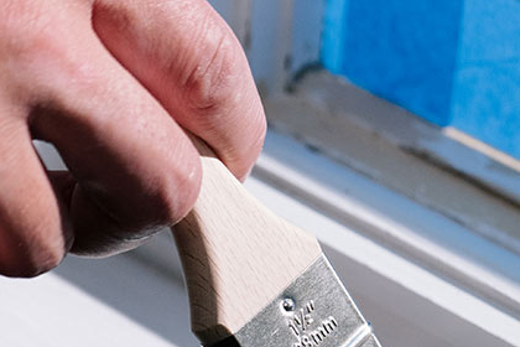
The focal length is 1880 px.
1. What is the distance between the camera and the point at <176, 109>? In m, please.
Depth: 0.494 meters.
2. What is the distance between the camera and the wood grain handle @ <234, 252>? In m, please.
Depth: 0.506 meters.
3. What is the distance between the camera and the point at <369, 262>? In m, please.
Depth: 0.609 meters.
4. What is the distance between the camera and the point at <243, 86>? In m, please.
Depth: 0.494 meters.
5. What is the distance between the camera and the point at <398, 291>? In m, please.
Depth: 0.604 meters.
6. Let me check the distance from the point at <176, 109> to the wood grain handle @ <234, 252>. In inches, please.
1.6 inches
